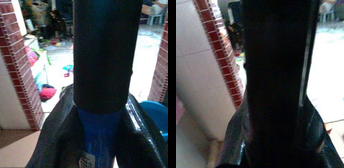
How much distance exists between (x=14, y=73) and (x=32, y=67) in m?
0.307

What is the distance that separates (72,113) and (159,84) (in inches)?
38.94

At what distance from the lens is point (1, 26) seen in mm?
685

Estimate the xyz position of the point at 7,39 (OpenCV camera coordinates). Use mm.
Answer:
(-390, -230, 719)

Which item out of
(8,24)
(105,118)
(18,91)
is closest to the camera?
(105,118)

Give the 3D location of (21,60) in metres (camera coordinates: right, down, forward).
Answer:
(-0.377, -0.139, 0.855)

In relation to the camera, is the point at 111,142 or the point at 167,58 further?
the point at 167,58

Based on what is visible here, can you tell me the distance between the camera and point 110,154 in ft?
0.237

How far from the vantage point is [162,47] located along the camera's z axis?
864 mm

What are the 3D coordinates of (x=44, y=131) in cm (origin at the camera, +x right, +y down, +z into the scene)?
(-1.7, 2.1, 6.1)

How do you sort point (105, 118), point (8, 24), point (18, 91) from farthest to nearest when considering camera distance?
point (18, 91) > point (8, 24) > point (105, 118)

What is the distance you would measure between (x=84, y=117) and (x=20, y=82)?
880mm

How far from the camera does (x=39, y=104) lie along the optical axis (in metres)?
1.105

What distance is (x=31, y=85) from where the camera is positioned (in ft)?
3.213

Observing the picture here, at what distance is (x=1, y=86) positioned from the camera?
89.0cm

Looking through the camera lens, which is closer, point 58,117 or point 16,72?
point 58,117

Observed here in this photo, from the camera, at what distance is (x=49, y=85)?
1.528 metres

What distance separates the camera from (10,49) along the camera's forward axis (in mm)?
748

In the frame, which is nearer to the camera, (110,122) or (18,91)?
(110,122)

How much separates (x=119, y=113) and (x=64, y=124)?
24mm

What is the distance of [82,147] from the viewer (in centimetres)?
6.8

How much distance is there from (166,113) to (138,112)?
947mm
